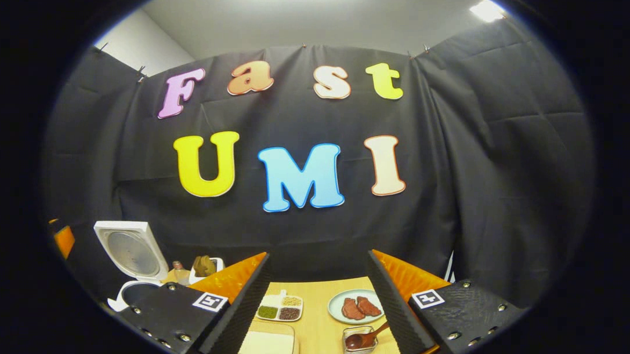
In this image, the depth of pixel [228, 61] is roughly 80.8 cm.
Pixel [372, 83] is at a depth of 89.9 cm.
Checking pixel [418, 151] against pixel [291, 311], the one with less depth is pixel [291, 311].
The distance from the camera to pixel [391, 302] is 7.7 cm.
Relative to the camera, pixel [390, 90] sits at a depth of 90.7 cm.
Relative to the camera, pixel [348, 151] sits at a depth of 83.4 cm.
